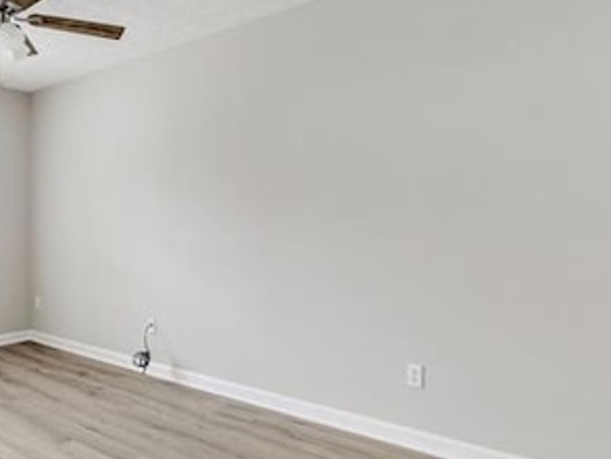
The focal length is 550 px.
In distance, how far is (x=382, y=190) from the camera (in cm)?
347

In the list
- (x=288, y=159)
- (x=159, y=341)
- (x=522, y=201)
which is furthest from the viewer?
(x=159, y=341)

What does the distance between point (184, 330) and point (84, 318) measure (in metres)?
1.32

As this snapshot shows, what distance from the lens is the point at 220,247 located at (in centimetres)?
412

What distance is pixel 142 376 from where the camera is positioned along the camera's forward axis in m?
4.41

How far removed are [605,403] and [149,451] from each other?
2.25m

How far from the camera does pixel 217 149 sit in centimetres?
411

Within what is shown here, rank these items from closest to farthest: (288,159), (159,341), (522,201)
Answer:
(522,201) < (288,159) < (159,341)

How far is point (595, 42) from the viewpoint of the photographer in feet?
9.68

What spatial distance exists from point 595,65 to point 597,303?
110 centimetres

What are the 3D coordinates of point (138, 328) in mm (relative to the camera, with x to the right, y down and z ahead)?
(-1457, 856, 4595)

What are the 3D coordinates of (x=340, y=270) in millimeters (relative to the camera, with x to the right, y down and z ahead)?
(172, 248, 3606)

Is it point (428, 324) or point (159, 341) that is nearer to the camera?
point (428, 324)

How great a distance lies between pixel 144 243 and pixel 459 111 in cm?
263

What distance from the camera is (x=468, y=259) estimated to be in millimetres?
3250

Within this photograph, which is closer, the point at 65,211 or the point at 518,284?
the point at 518,284

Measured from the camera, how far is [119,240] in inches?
186

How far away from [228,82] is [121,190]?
1.43 meters

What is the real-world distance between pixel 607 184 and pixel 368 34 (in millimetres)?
1484

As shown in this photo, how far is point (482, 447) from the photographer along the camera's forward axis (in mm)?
3234

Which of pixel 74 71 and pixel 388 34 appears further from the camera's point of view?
pixel 74 71

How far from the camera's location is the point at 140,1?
3.35 meters

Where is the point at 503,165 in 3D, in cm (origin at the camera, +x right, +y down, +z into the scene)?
(95, -33, 316)
